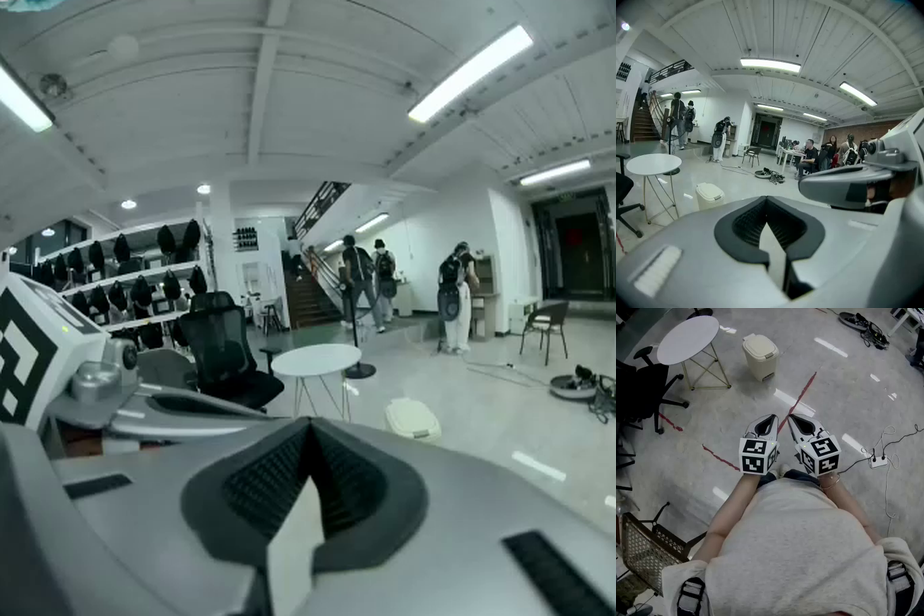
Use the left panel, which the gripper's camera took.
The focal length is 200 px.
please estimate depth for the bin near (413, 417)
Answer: 0.78 metres.
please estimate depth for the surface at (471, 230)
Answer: 2.70 metres.
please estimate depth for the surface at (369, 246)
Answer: 5.39 metres.
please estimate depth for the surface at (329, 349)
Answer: 1.20 metres.
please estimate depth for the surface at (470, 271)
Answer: 2.23 metres.
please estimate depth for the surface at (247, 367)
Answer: 1.55 metres.
